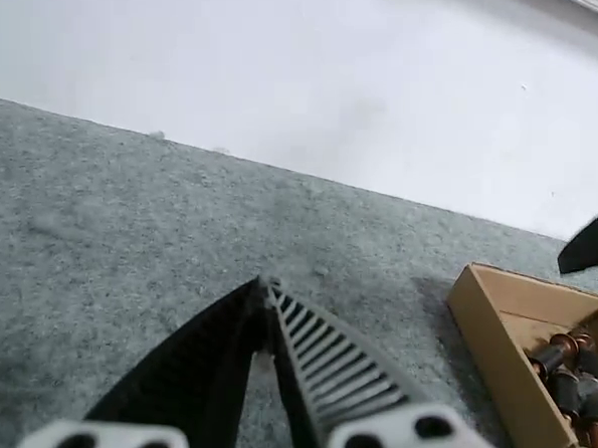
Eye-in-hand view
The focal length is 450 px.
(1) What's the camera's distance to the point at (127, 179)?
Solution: Approximately 36.2 cm.
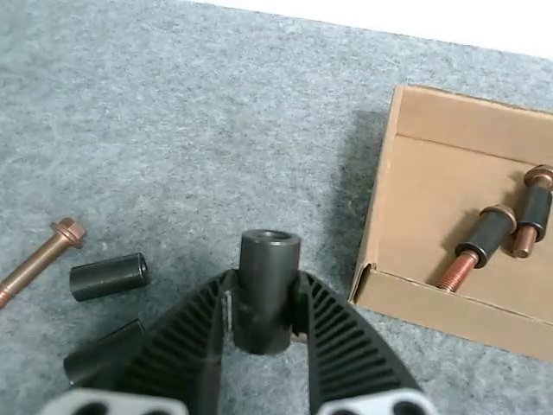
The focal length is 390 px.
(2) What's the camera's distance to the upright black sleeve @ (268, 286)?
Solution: Approximately 12.1 cm.
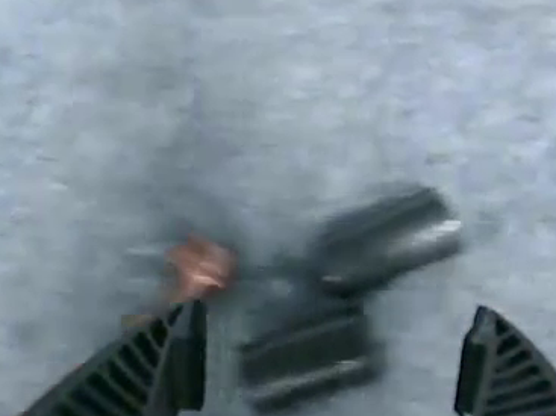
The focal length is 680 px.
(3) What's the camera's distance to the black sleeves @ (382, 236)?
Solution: Approximately 16.8 cm.
